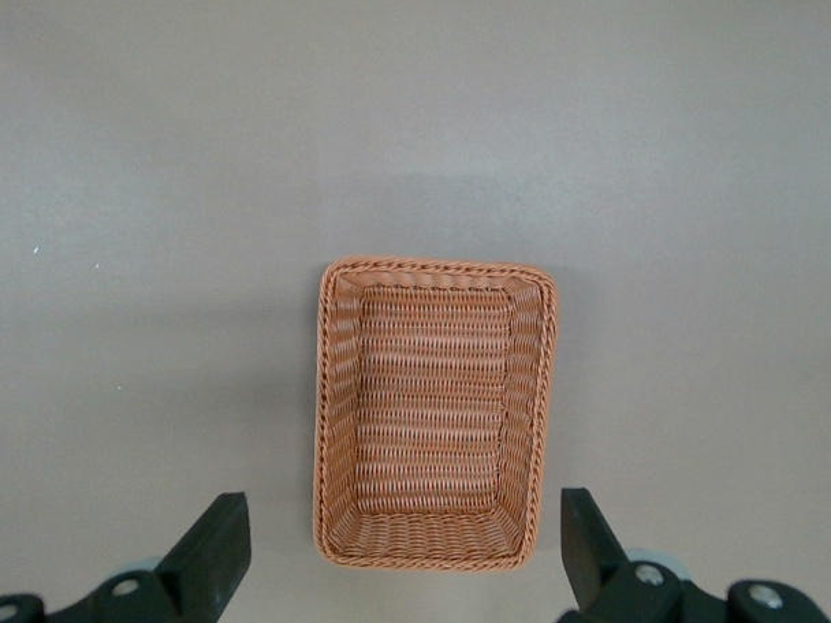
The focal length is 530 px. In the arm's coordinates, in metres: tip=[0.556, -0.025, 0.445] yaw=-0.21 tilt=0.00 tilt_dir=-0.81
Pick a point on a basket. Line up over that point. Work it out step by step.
Basket: pixel (435, 349)
Spot straight below the gripper: (426, 314)
Error right in the picture ≈ 0.010 m
Error up in the picture ≈ -0.041 m
Picture right, in the arm's axes = (cos(yaw), sin(yaw)) = (cos(-0.21), sin(-0.21)) = (0.978, -0.208)
Picture up, in the arm's axes = (-sin(yaw), cos(yaw)) = (0.208, 0.978)
Move = error right * picture right + error up * picture up = 0.010 * (0.978, -0.208) + (-0.041) * (0.208, 0.978) = (0.001, -0.042) m
Target = tip + move = (0.556, -0.025) + (0.001, -0.042) = (0.557, -0.067) m
Length of the move = sqrt(0.001^2 + (-0.042)^2) = 0.042 m
Already lined up (within 0.02 m)? 0.042 >= 0.02, so no
